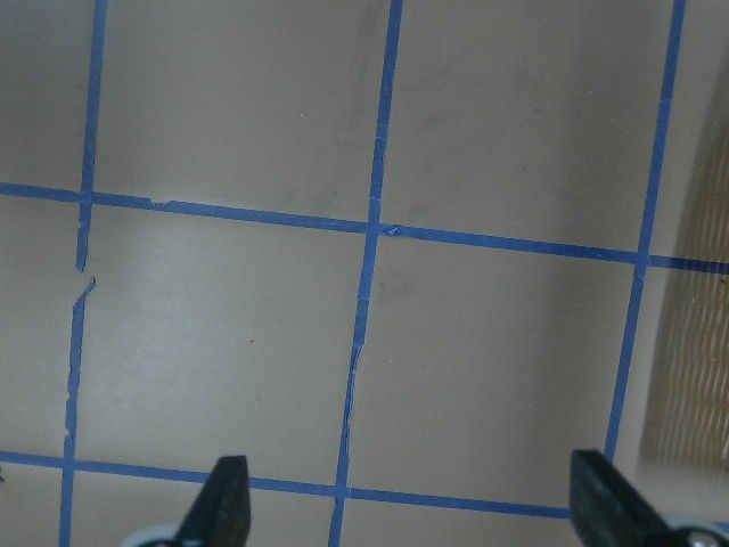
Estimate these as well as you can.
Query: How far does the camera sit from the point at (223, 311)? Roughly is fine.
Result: The depth is 18in.
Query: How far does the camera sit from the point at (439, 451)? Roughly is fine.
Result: The depth is 19in.
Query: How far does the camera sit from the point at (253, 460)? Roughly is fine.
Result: The depth is 19in.
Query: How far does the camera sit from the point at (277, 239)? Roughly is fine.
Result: The depth is 18in.
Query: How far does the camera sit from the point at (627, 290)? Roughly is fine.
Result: The depth is 18in.
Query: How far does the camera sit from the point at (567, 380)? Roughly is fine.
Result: The depth is 19in.
